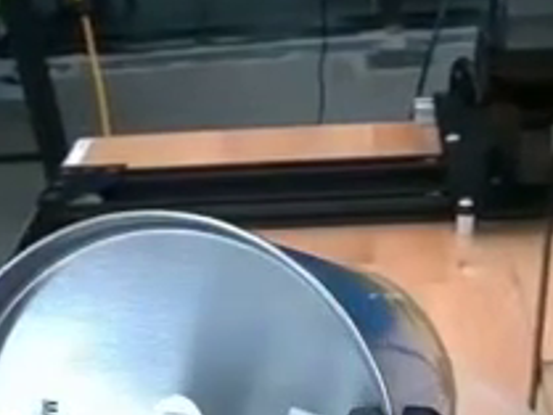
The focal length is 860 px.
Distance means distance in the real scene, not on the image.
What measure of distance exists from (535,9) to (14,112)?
8.412 feet

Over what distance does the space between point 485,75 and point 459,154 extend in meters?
0.094

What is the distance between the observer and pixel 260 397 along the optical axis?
0.112 meters

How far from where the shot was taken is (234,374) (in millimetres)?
114

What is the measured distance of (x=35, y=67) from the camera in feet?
7.216

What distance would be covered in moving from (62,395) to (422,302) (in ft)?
1.500

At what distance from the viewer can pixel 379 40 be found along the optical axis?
3.537m

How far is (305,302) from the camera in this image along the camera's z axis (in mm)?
113

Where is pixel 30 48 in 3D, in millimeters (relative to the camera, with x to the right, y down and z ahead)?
(-602, -385, 2174)

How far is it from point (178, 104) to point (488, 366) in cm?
268.9

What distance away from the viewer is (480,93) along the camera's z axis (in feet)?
1.970

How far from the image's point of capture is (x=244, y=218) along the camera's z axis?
0.654 meters

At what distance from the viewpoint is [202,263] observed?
0.119m

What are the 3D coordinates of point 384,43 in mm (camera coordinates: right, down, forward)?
(439, -650, 3504)

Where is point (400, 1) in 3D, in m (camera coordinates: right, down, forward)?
(0.512, -0.835, 3.580)

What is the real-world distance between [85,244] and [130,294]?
0.010 m

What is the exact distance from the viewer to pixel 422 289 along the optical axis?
57.1 cm

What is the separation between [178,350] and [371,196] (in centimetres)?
54.6
